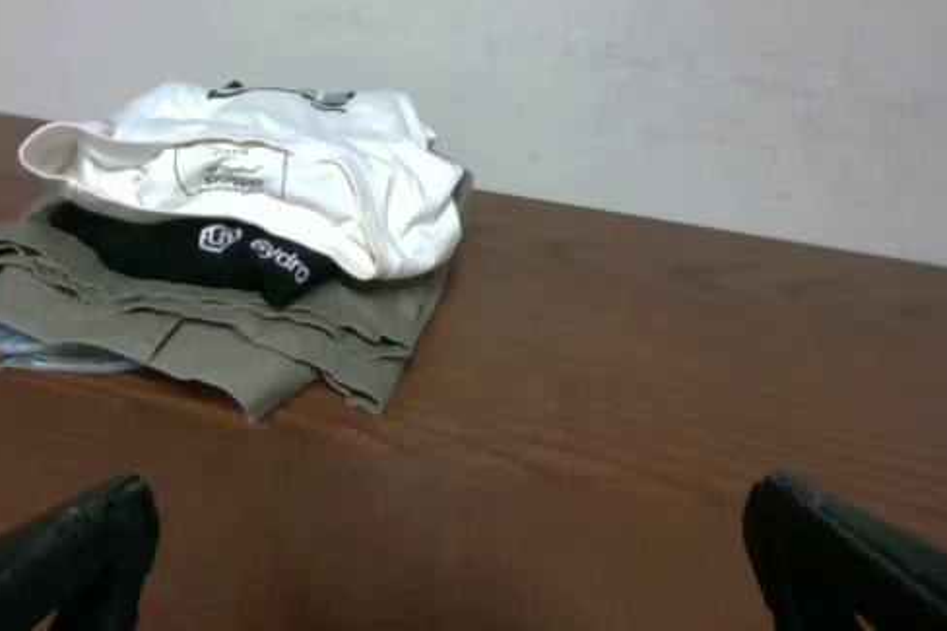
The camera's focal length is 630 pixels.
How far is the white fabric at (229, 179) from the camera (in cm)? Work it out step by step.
Physical span ≈ 23.4 cm
Edge pixels: (31, 172), (453, 188)
Span in pixels = √((453 - 31)² + (188 - 172)²) = 422 px
Distance = focal length · physical span / span in pixels = 630 · 23.4 / 422 = 34.9 cm
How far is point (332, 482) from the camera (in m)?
0.30
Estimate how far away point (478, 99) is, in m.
0.58
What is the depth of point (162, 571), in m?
0.25
